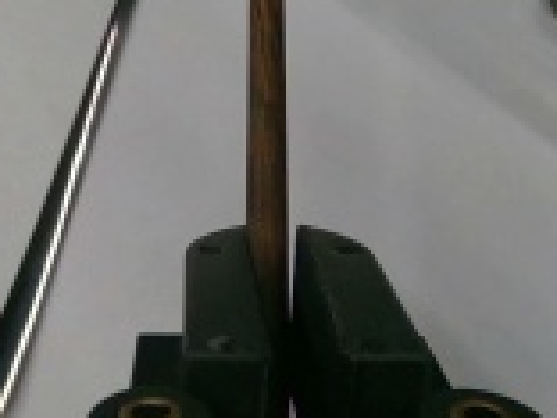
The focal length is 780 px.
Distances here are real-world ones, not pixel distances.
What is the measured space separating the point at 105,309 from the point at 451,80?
0.338ft

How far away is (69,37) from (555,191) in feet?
0.44

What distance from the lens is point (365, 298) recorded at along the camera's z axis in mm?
85

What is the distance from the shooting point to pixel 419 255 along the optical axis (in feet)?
0.58

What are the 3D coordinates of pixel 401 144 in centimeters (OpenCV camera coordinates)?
(2.9, -1.5, 19.3)

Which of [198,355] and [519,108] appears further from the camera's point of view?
[519,108]

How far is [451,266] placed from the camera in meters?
0.17

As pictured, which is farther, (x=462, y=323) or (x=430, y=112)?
(x=430, y=112)

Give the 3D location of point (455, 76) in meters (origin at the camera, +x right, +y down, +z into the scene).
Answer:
(0.044, -0.033, 0.203)

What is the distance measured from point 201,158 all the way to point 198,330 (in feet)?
0.39

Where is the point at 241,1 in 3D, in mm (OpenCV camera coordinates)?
(-11, -58, 222)

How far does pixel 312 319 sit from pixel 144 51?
0.14 m

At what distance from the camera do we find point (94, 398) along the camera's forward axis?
0.532 feet

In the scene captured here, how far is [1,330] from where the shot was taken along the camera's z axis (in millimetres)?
171

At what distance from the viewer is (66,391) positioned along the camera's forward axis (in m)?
0.16

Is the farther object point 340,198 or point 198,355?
point 340,198

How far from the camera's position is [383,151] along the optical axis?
0.19 metres

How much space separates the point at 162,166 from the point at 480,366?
88 millimetres

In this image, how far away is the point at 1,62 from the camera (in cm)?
21.5

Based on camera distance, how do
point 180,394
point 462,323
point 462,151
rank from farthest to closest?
1. point 462,151
2. point 462,323
3. point 180,394

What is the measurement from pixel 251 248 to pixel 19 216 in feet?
0.35

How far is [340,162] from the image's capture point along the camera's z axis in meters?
0.19

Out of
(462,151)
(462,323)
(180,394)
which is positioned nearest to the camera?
(180,394)
